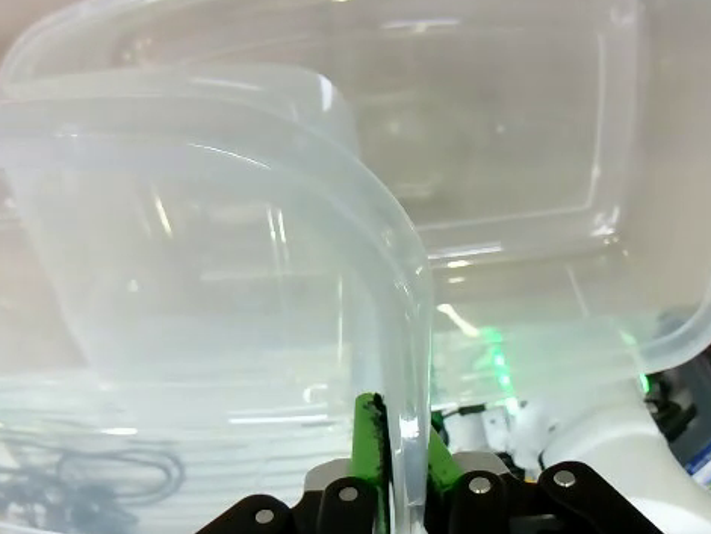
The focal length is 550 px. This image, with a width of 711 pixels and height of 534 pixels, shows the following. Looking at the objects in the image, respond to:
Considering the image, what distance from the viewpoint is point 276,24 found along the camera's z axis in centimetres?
25.2

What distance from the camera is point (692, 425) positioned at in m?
1.324

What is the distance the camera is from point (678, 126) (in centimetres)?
28.5

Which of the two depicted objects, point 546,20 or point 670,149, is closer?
point 546,20

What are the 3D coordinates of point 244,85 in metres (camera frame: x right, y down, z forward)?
(-0.057, -0.093, 0.266)

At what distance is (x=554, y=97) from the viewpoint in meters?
0.277

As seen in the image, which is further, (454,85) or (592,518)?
(454,85)

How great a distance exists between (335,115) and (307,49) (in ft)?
0.124

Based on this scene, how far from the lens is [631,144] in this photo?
292 millimetres

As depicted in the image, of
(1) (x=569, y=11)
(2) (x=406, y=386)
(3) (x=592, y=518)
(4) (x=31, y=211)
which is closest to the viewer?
(3) (x=592, y=518)

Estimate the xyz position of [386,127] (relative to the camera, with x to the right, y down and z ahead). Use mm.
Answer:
(16, -74, 284)

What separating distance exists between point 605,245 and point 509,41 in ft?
0.491

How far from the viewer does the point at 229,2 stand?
9.59 inches

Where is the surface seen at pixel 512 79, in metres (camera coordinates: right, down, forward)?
(0.082, -0.100, 0.271)

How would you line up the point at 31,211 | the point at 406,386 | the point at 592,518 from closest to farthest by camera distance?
the point at 592,518 < the point at 406,386 < the point at 31,211

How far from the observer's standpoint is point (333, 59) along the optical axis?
10.35 inches

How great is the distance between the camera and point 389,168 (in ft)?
0.973

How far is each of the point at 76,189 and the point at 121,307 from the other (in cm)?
7.7

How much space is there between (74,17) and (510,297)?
0.305m

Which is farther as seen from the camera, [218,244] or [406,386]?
[218,244]

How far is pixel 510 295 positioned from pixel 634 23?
0.606 ft

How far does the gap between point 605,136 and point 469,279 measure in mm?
121

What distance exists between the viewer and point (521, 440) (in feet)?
1.472
